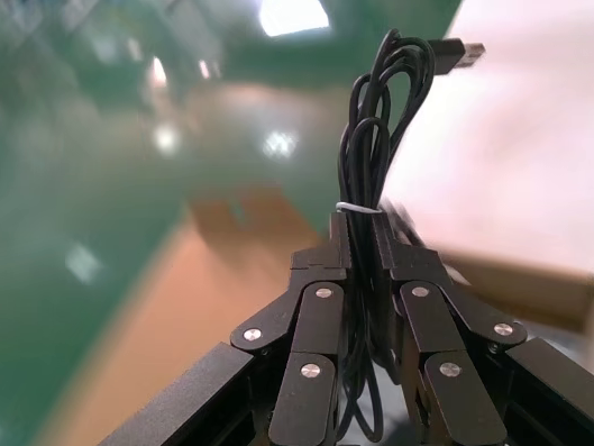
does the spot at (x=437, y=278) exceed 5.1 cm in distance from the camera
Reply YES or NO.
YES

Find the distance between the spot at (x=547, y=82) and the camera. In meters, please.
Relative to the camera, the spot at (x=547, y=82) sits at a depth of 0.425 m.

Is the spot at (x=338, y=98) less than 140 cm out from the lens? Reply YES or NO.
NO

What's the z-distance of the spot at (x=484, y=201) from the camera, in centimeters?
The camera sees the spot at (x=484, y=201) at a depth of 38.1 cm.

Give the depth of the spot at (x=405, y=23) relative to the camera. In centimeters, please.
Measured from the camera, the spot at (x=405, y=23) is 202.8 cm away.

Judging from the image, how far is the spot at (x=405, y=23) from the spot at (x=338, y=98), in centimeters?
The spot at (x=338, y=98) lies at a distance from the spot at (x=405, y=23) of about 46.1 cm.

